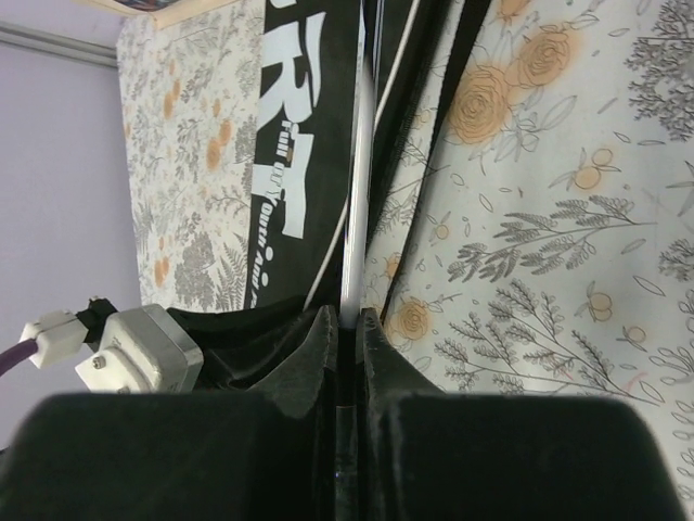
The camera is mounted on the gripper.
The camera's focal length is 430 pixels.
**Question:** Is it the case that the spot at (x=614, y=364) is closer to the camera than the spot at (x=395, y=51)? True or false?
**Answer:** true

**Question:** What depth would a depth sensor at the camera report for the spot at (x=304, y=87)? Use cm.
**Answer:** The depth is 33.6 centimetres.

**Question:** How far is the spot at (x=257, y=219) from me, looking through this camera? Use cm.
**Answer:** Depth: 39.5 centimetres.

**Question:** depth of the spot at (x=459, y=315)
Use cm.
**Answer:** Somewhere near 26.3 centimetres.

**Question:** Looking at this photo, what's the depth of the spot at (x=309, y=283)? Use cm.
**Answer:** I'd estimate 33.0 centimetres.

